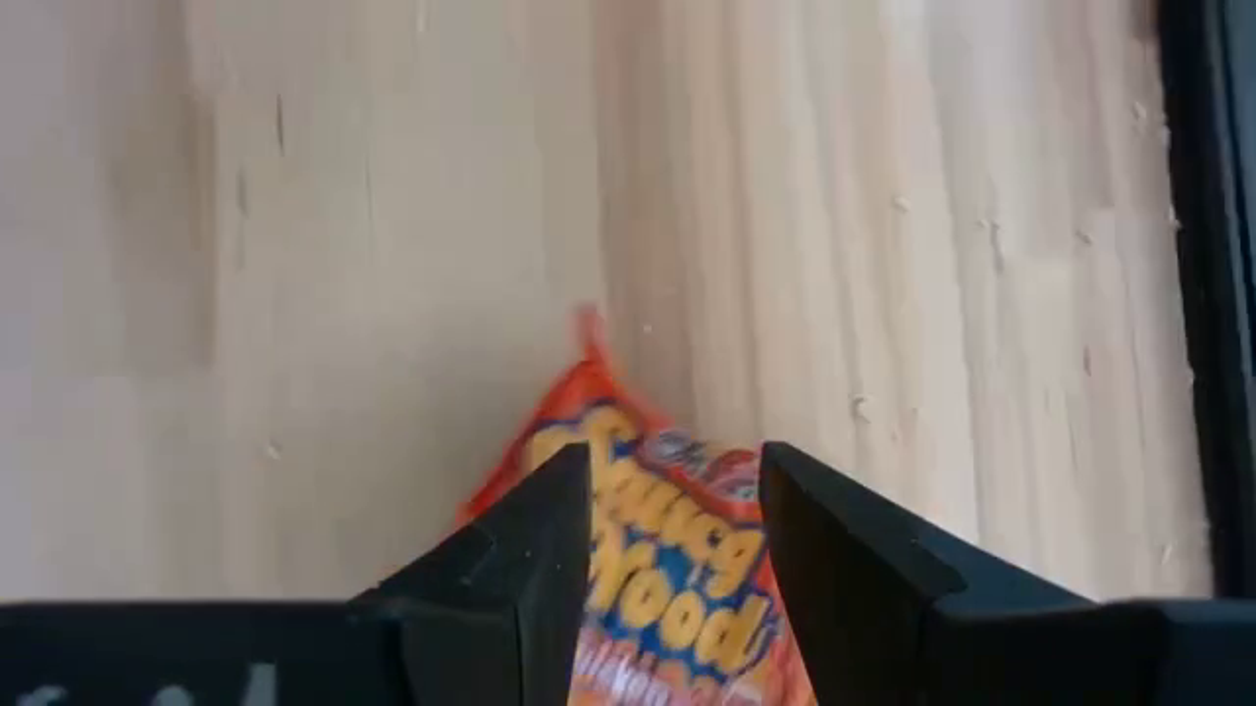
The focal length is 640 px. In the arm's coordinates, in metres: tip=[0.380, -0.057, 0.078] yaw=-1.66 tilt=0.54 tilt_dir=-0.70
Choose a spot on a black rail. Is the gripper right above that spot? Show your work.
Black rail: at (1207, 295)
Where the gripper would land: (562, 438)
Error right in the picture ~ 0.301 m
Error up in the picture ~ 0.061 m
Picture right, in the arm's axes = (cos(yaw), sin(yaw)) = (cos(-1.66), sin(-1.66)) = (-0.089, -0.996)
Picture up, in the arm's axes = (-sin(yaw), cos(yaw)) = (0.996, -0.089)
Move = error right * picture right + error up * picture up = 0.301 * (-0.089, -0.996) + 0.061 * (0.996, -0.089) = (0.034, -0.305) m
Target = tip + move = (0.380, -0.057) + (0.034, -0.305) = (0.414, -0.362) m
Distance to move = sqrt(0.034**2 + (-0.305)**2) = 0.307 m
Lined up (within 0.02 m)? 0.307 >= 0.02, so no
